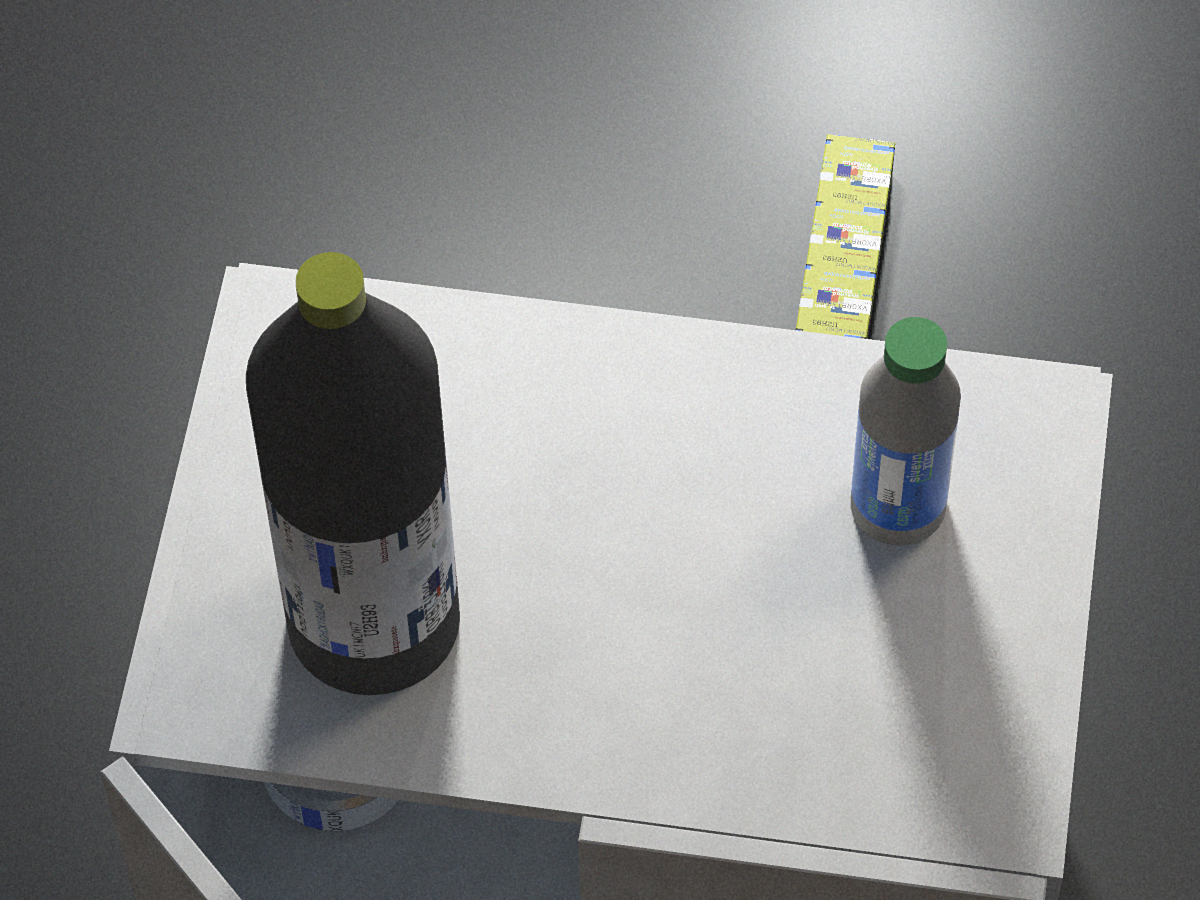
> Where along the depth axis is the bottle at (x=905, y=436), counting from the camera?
About 1.87 meters.
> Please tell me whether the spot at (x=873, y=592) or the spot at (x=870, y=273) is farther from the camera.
The spot at (x=870, y=273).
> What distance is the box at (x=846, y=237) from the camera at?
About 2.58 meters.
